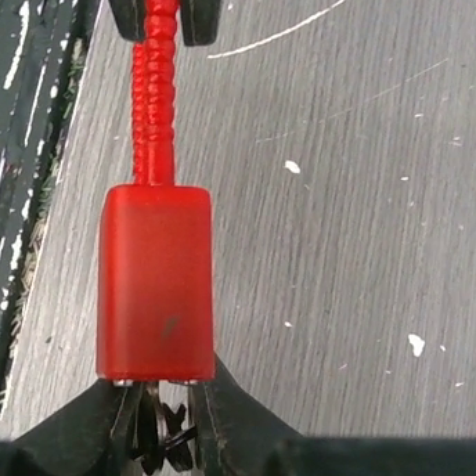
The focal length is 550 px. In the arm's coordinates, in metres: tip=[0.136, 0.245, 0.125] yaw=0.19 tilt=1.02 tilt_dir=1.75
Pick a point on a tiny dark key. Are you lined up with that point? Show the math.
Tiny dark key: pixel (165, 443)
Spot straight below the gripper: (167, 353)
Gap right in the image ≈ 0.000 m
Gap up in the image ≈ -0.018 m
Image right, in the arm's axes = (cos(yaw), sin(yaw)) = (cos(0.19), sin(0.19)) = (0.982, 0.189)
Image up, in the arm's axes = (-sin(yaw), cos(yaw)) = (-0.189, 0.982)
Move = gap right × image right + gap up × image up = 0.000 × (0.982, 0.189) + (-0.018) × (-0.189, 0.982) = (0.003, -0.018) m
New position = tip + move = (0.136, 0.245) + (0.003, -0.018) = (0.139, 0.227) m
Length of the move = √(0.003² + (-0.018)²) = 0.018 m
Lined up (within 0.02 m)? 0.018 < 0.02, so yes
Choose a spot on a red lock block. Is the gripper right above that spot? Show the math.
Red lock block: pixel (157, 284)
Spot straight below the gripper: (167, 353)
Gap right in the image ≈ -0.001 m
Gap up in the image ≈ 0.008 m
Image right, in the arm's axes = (cos(yaw), sin(yaw)) = (cos(0.19), sin(0.19)) = (0.982, 0.189)
Image up, in the arm's axes = (-sin(yaw), cos(yaw)) = (-0.189, 0.982)
Move = gap right × image right + gap up × image up = -0.001 × (0.982, 0.189) + 0.008 × (-0.189, 0.982) = (-0.002, 0.008) m
New position = tip + move = (0.136, 0.245) + (-0.002, 0.008) = (0.134, 0.253) m
Length of the move = √((-0.002)² + 0.008²) = 0.008 m
Lined up (within 0.02 m)? 0.008 < 0.02, so yes
